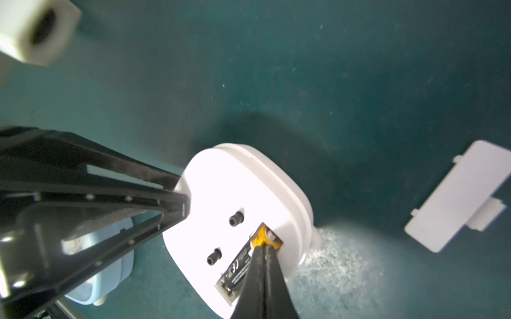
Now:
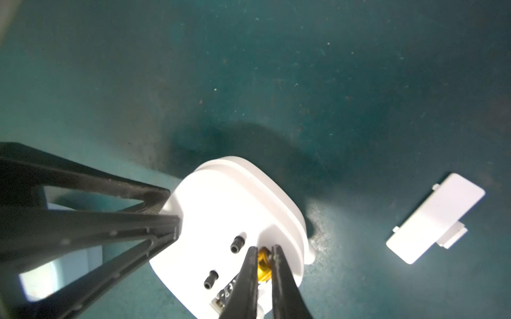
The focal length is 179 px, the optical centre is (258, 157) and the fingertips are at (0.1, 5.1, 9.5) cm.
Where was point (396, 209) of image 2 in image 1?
[412, 189]
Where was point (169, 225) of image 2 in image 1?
[178, 201]
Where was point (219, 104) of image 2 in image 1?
[227, 98]
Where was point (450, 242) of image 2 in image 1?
[484, 223]
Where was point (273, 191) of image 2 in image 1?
[274, 171]
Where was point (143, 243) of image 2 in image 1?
[156, 217]
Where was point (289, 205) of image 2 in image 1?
[290, 185]
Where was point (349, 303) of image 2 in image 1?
[368, 304]
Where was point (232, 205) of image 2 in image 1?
[232, 181]
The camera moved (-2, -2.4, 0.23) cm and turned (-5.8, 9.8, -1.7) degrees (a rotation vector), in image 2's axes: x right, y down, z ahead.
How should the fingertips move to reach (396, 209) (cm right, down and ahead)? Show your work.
In image 1: (412, 189)
Lens distortion: small
Corrected for the turn = (412, 189) rotated by (5.8, -9.8, 1.7) degrees = (363, 171)
Disparity in y = 171 − 209 = -38 px
Pixels from centre = 171 − 157 = 14 px
Depth = (focal length × move down − pixels from centre × move ahead) ÷ disparity = (179 × (-2.4) − 14 × 0.23) ÷ (-38) = (-429.6 − 3.22) ÷ (-38) = -432.82 ÷ (-38) = 11.4 cm
Right of the camera ≈ 8.8 cm
Down from the camera ≈ 3.1 cm
Offset = (right, down, depth) − fingertips = (8.8, 3.1, 11.4) − (0.1, 5.1, 9.5) = (8.7, -2.0, 1.9) cm
Between the fingers? no
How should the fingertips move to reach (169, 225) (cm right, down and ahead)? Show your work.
In image 1: (178, 201)
Lens distortion: small
Corrected for the turn = (178, 201) rotated by (5.8, -9.8, 1.7) degrees = (139, 182)
Disparity in y = 182 − 225 = -43 px
Pixels from centre = 182 − 157 = 25 px
Depth = (focal length × move down − pixels from centre × move ahead) ÷ disparity = (179 × (-2.4) − 25 × 0.23) ÷ (-43) = (-429.6 − 5.75) ÷ (-43) = -435.35 ÷ (-43) = 10.1 cm
Right of the camera ≈ -5.0 cm
Down from the camera ≈ 3.6 cm
Offset = (right, down, depth) − fingertips = (-5.0, 3.6, 10.1) − (0.1, 5.1, 9.5) = (-5.1, -1.5, 0.6) cm
Between the fingers? no
